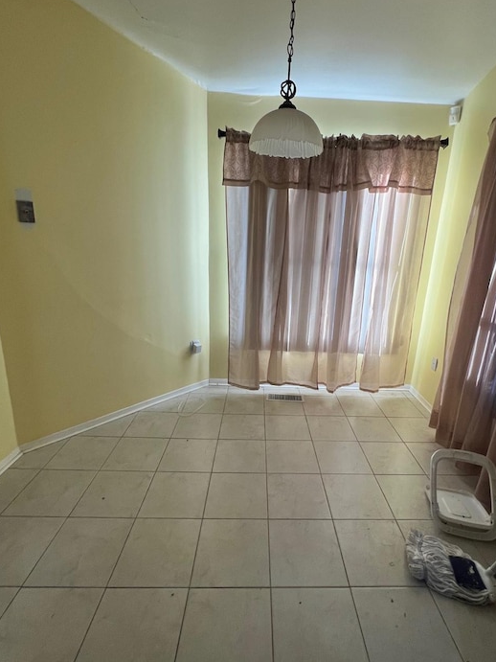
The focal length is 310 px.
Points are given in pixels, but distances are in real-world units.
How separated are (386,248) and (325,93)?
1281 millimetres

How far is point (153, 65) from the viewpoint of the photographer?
206 centimetres

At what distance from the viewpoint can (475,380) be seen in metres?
1.83

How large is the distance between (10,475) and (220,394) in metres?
1.49

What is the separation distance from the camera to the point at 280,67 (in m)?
2.03

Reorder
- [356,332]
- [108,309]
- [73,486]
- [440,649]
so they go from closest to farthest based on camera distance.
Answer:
[440,649] < [73,486] < [108,309] < [356,332]

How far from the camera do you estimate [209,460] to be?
2062 millimetres

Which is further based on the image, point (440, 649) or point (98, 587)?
point (98, 587)

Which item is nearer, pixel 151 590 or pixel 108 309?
pixel 151 590

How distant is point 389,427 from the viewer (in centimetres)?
239

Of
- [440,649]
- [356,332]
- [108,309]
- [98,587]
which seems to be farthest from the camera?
[356,332]

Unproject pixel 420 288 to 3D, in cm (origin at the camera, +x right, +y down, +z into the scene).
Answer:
(154, -38, 266)

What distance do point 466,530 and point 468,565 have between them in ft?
0.72

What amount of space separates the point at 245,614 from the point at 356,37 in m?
2.86

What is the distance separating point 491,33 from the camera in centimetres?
157

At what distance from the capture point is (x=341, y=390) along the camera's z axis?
116 inches

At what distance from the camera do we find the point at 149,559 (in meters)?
1.44

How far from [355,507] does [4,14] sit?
9.90ft

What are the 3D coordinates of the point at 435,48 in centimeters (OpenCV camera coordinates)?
(111, -168, 172)

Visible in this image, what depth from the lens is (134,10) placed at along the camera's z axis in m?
1.67

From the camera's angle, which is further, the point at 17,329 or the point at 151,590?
the point at 17,329

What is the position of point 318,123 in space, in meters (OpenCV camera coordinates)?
(0.57, -1.65, 2.39)

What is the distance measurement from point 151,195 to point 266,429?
1.88 m
